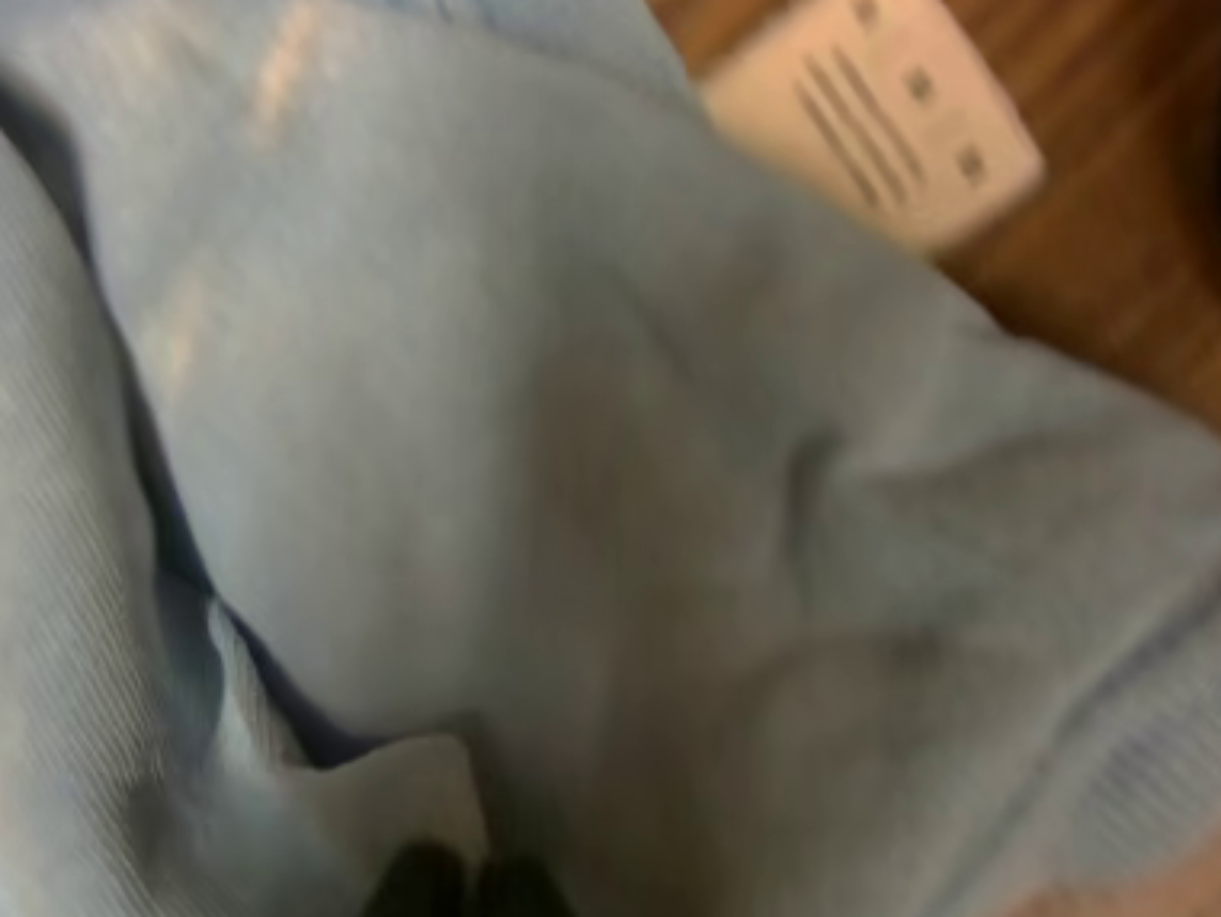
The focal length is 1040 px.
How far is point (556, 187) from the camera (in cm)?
9.8
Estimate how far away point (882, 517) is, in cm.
10.2
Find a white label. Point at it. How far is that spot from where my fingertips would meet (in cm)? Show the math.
Where the fingertips would meet: at (469, 907), depth ≈ 9.5 cm
White label: at (860, 97), depth ≈ 9.9 cm
Ahead = object depth - fingertip depth = 9.9 - 9.5 = 0.4 cm
Right of the fingertips ≈ 3.7 cm
Down from the fingertips ≈ -7.6 cm
Straight-line distance = √(ahead² + right² + down²) = √(0.4² + 3.7² + (-7.6)²) = 8.5 cm
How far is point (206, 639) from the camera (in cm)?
10.8
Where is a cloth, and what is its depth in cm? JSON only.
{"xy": [155, 341], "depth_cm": 10.2}
